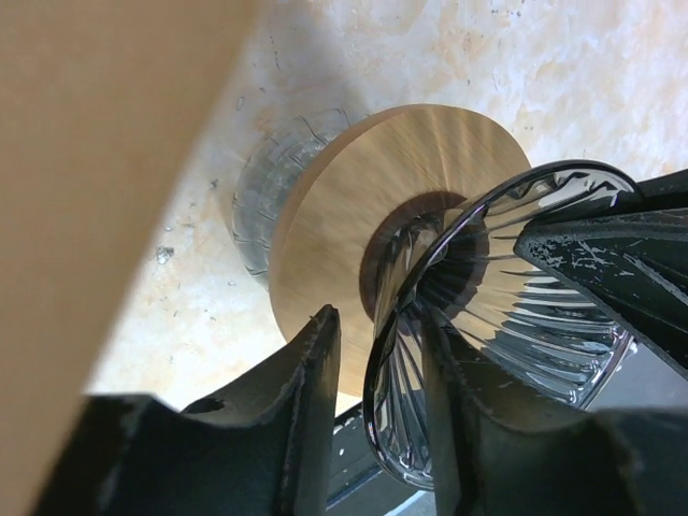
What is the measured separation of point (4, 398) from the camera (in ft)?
0.767

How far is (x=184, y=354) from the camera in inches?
10.52

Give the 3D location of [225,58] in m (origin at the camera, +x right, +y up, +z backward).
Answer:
(-0.056, 0.094, -0.223)

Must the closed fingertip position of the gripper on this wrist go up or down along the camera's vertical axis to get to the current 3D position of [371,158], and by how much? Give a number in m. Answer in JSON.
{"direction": "up", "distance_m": 0.053}

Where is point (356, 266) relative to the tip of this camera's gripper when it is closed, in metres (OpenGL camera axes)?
(-0.007, 0.016, -0.017)

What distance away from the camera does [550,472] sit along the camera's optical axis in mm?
42

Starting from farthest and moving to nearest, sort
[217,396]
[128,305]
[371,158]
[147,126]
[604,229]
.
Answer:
[128,305] → [147,126] → [371,158] → [604,229] → [217,396]

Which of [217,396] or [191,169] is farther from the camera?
[191,169]

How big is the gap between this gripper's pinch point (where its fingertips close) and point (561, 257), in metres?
0.063

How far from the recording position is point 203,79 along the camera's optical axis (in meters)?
0.222

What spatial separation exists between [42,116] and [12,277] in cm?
7.3

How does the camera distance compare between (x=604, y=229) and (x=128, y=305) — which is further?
(x=128, y=305)

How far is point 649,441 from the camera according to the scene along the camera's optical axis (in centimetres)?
3.0

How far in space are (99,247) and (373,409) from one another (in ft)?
0.531

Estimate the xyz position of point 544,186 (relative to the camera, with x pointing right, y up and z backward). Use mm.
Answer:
(64, 23, -143)

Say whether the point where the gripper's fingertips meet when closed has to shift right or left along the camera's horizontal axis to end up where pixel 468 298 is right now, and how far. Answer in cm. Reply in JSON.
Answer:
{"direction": "right", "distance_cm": 4.1}

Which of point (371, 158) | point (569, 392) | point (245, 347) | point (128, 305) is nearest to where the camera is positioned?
point (371, 158)

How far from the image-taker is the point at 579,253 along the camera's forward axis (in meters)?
0.143

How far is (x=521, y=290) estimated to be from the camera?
18.5 cm

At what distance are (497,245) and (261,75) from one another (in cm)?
14.2

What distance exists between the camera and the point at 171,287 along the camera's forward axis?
9.87 inches

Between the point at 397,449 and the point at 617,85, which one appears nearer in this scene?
the point at 397,449

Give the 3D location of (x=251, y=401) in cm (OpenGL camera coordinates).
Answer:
(-1.5, -2.3, -7.7)

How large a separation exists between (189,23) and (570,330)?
0.690 ft

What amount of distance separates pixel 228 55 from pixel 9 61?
0.279 feet

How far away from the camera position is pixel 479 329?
192 mm

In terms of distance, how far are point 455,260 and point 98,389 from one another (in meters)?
0.197
